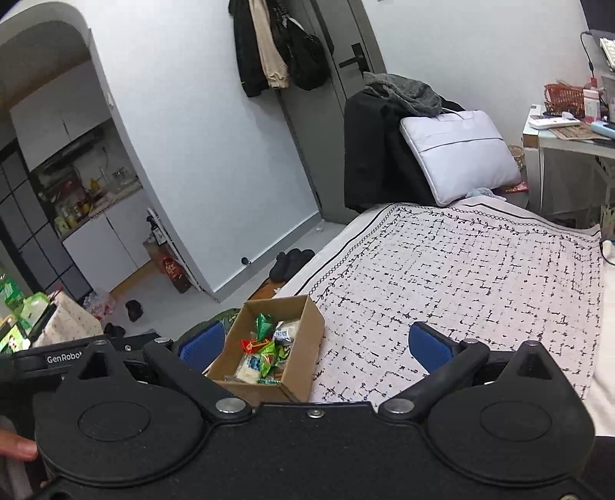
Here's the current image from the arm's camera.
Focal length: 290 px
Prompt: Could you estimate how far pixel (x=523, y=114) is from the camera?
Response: 29.0 inches

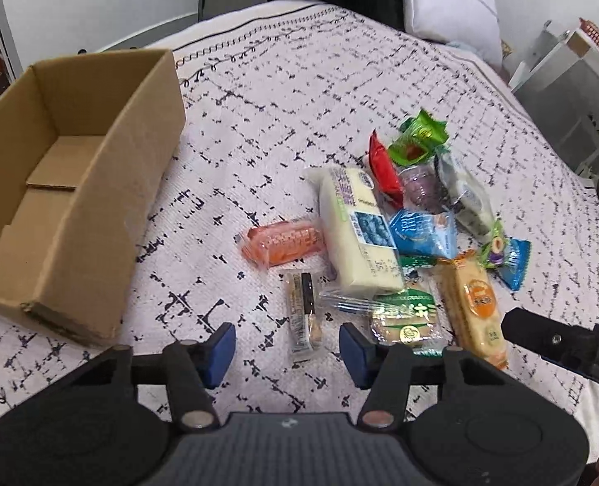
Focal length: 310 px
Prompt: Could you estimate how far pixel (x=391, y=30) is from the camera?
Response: 17.5 inches

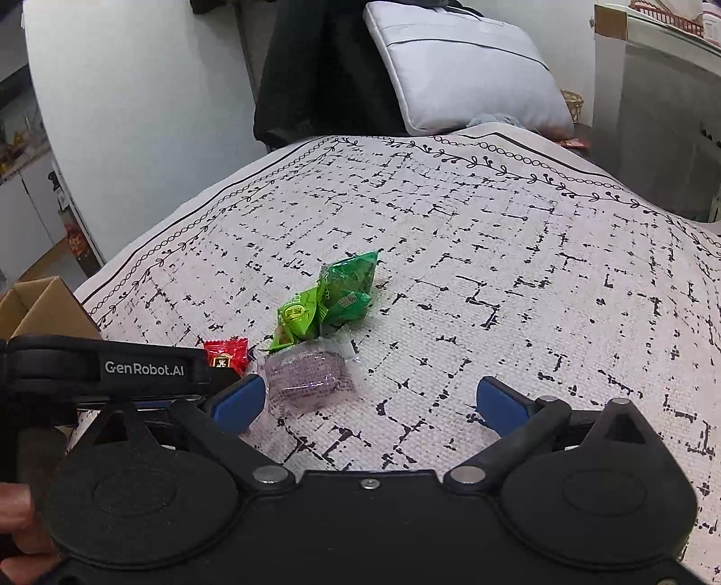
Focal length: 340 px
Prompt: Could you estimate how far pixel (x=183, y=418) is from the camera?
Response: 2.9 inches

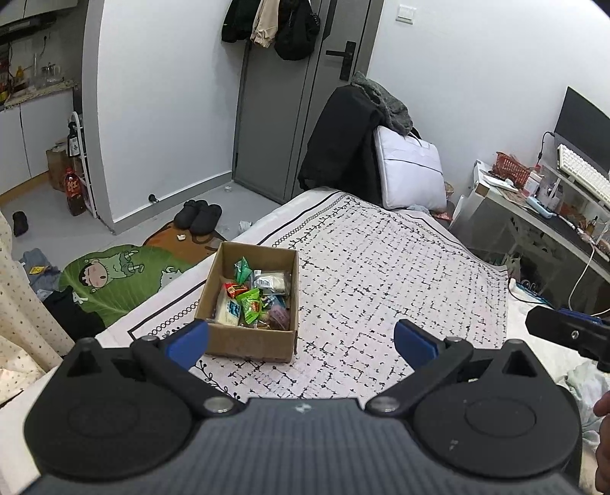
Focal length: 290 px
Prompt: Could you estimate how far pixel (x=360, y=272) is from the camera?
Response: 26.3 inches

